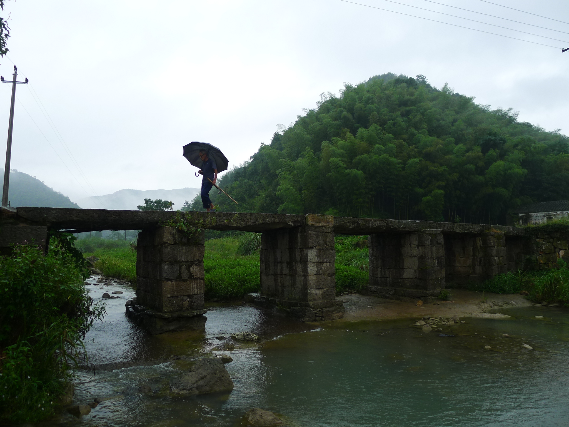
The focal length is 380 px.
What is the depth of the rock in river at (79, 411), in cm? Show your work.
Edges: (67, 410), (91, 408)
Physical size ≈ 24.2 cm
Apparent size = sqrt((91 - 67)^2 + (410 - 408)^2) = 24 px
Depth = focal length * physical size / apparent size = 380 * 24.2 / 24 = 383.2 cm
